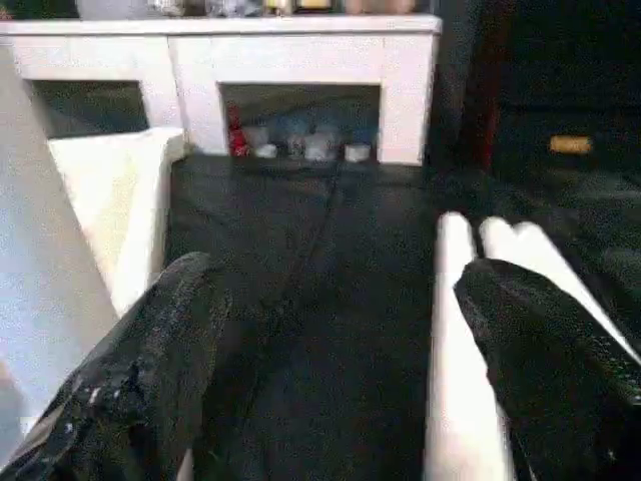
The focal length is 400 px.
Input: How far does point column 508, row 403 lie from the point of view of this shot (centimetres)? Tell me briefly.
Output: Depth: 8.0 cm.
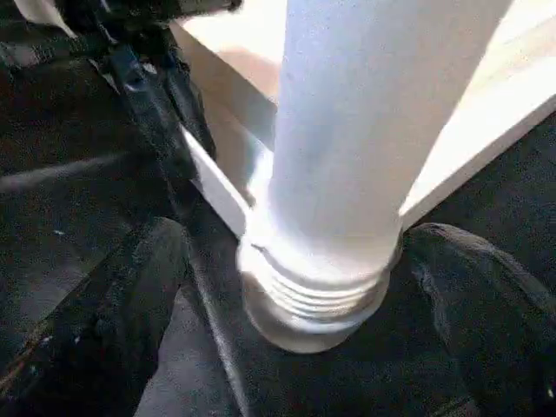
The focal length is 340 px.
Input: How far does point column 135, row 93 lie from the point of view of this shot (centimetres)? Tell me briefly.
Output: Depth: 17.0 cm.
